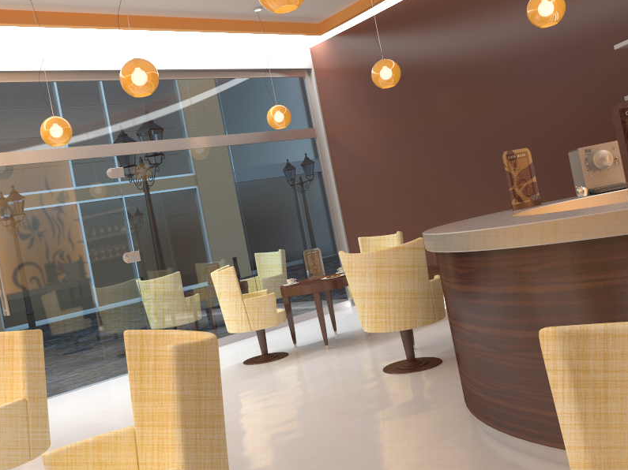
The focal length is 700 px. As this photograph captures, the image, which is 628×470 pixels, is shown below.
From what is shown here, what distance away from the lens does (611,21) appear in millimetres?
6366

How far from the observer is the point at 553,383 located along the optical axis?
1224mm

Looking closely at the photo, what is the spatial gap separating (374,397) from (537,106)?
396cm

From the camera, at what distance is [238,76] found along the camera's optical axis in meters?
9.34

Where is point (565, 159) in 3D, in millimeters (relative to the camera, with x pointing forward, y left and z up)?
(7191, -2538, 764)

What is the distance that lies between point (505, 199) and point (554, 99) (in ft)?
4.23

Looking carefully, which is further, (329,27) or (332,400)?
(329,27)

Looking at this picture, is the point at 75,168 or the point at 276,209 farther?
the point at 276,209

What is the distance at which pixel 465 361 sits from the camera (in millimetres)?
3796

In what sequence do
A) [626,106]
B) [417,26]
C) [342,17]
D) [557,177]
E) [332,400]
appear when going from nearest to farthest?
[626,106] → [332,400] → [557,177] → [417,26] → [342,17]

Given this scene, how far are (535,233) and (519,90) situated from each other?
4950mm

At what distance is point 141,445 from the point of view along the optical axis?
8.18 feet

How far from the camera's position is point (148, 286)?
8149 mm

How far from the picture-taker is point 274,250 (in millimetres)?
9405

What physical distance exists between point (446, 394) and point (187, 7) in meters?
5.43

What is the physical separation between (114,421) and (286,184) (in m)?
4.74

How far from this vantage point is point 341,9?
365 inches

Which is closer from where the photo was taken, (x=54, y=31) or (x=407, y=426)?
(x=407, y=426)

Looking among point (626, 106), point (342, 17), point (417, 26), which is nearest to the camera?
point (626, 106)

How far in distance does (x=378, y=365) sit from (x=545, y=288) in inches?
119

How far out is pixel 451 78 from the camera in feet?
27.3

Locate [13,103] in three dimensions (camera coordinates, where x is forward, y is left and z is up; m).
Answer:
(7.36, 3.23, 1.41)

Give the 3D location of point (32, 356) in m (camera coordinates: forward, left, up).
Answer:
(3.63, 1.48, -0.64)
